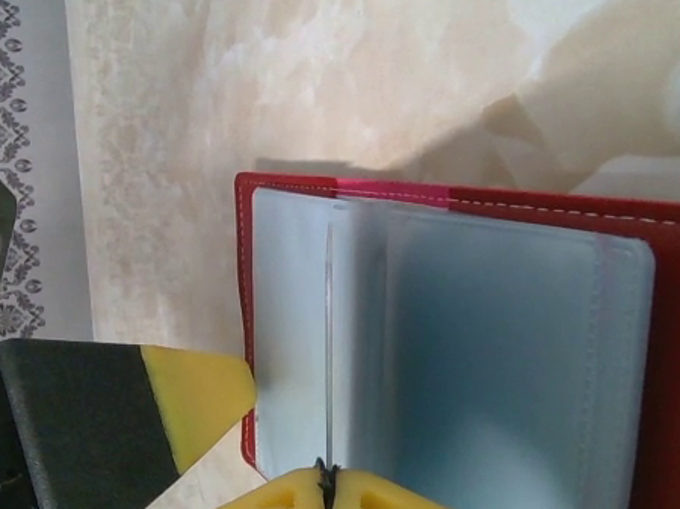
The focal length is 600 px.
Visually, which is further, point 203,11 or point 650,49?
point 203,11

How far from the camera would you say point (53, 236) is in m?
0.587

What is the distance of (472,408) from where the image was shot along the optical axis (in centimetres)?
11.1

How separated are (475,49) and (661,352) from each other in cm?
6.5

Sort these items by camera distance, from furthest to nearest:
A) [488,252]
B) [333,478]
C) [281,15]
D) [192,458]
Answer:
1. [281,15]
2. [192,458]
3. [488,252]
4. [333,478]

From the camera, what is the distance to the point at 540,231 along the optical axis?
96 millimetres

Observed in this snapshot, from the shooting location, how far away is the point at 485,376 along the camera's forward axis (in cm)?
10.8

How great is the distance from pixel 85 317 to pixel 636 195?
1.940 feet

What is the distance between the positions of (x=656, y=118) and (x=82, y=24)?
48.5cm

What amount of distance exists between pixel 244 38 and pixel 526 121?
0.434 ft

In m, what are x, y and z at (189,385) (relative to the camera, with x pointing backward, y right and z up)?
(-0.161, -0.041, -0.036)

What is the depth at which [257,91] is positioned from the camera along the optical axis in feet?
0.663

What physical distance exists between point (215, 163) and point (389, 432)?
142 millimetres

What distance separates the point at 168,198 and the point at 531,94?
228 millimetres

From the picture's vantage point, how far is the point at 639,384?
8.5 centimetres

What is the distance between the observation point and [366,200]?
0.474ft

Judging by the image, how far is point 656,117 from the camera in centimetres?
8.7

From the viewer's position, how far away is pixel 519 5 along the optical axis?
0.107 m

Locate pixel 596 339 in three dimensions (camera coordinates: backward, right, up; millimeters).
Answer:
(-88, 38, -13)

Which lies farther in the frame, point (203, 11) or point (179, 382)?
point (203, 11)

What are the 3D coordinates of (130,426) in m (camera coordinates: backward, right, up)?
(-0.150, -0.054, -0.044)

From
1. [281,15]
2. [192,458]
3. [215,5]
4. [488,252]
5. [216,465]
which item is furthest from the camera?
[216,465]

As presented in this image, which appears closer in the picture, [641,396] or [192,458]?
[641,396]
